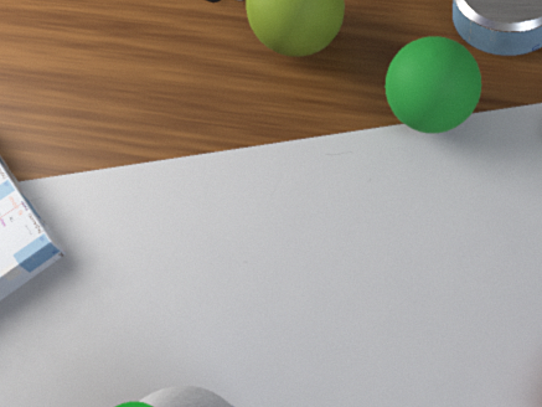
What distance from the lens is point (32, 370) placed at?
452 mm

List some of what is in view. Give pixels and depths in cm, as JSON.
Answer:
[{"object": "can", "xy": [509, 1], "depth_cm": 47.5}, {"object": "ball", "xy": [433, 84], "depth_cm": 42.2}]

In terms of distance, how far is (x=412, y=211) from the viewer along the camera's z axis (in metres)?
0.449

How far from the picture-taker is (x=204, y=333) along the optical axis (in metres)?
0.439

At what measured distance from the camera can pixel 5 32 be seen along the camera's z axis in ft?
2.009

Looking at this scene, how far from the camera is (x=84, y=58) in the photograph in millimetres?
579

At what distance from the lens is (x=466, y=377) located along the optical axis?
0.388 m

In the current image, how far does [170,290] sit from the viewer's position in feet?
1.504

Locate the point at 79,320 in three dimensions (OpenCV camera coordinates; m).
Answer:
(-0.126, 0.078, 0.462)

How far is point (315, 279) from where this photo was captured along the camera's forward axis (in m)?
0.440
